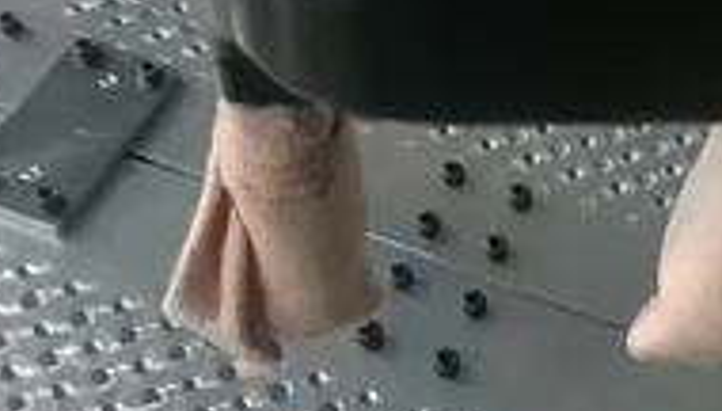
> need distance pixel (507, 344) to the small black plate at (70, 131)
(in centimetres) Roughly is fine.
Roughly 20 centimetres
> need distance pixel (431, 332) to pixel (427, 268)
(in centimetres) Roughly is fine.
Roughly 3 centimetres
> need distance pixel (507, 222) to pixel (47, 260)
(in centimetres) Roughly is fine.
Roughly 18 centimetres
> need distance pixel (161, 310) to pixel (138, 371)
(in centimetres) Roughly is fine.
Roughly 3 centimetres
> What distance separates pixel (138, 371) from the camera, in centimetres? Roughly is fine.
Roughly 43 centimetres
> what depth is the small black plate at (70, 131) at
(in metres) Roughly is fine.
Roughly 0.50 metres
